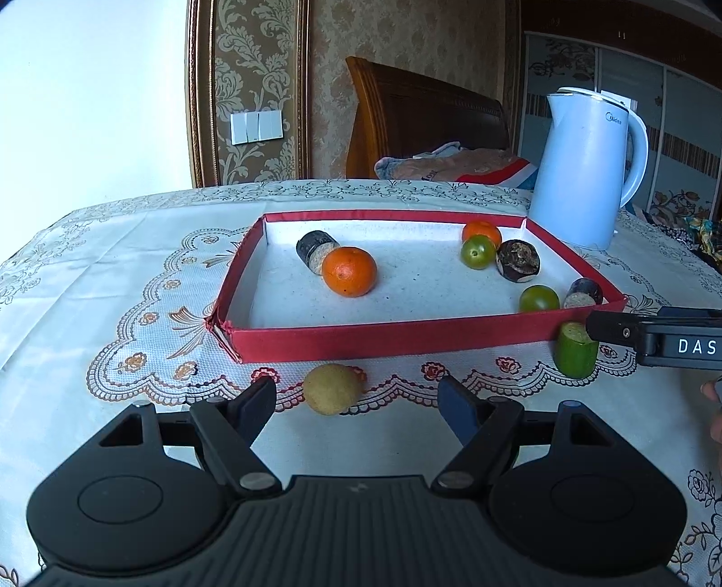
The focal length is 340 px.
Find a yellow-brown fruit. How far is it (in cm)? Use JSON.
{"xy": [332, 389], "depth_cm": 16.8}
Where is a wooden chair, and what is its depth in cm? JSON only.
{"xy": [420, 118], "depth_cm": 135.2}
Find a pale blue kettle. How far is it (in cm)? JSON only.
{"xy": [587, 167], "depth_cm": 36.9}
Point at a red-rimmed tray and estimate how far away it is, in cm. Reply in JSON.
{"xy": [384, 343], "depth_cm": 20.6}
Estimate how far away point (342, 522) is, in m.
0.049
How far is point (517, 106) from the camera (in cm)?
260.7
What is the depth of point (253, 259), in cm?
29.5
